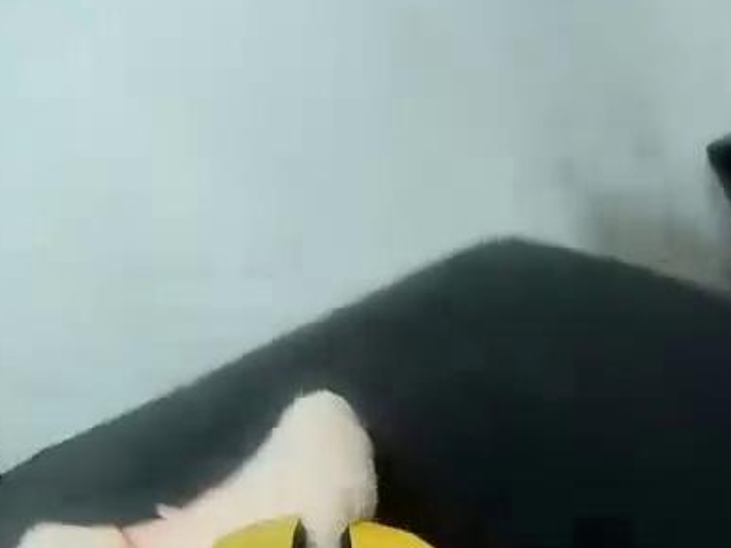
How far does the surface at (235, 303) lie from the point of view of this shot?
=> 604 mm
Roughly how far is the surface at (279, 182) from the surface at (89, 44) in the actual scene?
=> 440 mm
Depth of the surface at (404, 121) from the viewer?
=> 590 mm
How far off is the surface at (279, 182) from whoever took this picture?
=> 580 mm
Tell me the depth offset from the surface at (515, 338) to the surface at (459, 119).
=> 270 mm
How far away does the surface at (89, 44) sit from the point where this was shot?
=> 473 mm
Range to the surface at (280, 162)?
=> 575 mm
